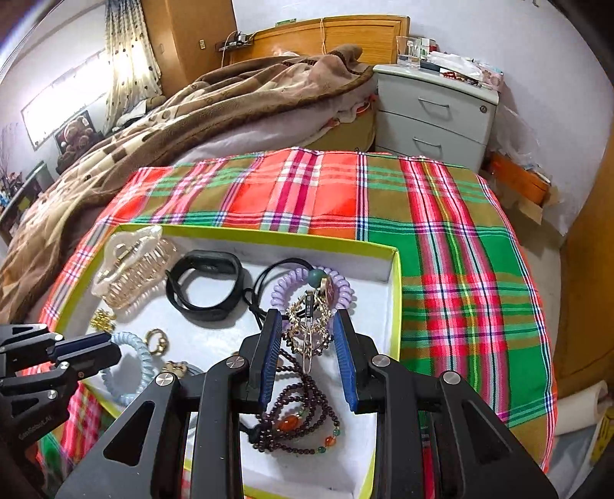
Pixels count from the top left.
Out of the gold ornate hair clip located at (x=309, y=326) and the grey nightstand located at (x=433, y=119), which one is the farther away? The grey nightstand.
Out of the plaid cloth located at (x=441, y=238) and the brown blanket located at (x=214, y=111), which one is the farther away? The brown blanket.
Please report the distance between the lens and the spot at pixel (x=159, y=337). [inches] ~5.7 in.
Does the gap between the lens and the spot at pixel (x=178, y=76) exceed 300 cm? No.
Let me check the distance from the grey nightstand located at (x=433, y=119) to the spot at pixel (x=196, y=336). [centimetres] ~78.2 cm.
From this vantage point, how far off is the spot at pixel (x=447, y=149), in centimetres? ~58.8 cm.
